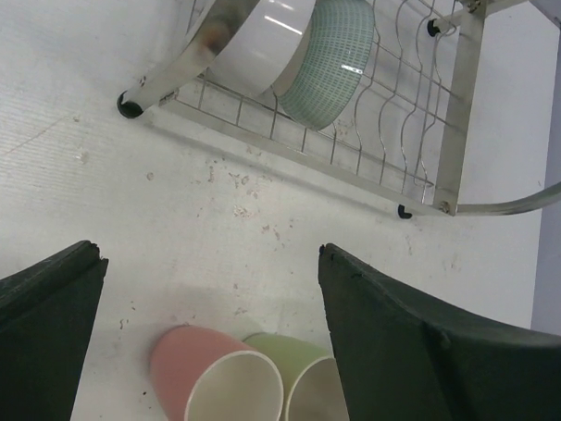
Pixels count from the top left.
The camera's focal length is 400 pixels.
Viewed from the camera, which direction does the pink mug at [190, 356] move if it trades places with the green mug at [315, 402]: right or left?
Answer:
right
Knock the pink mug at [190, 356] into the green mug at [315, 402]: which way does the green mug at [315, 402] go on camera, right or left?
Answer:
right
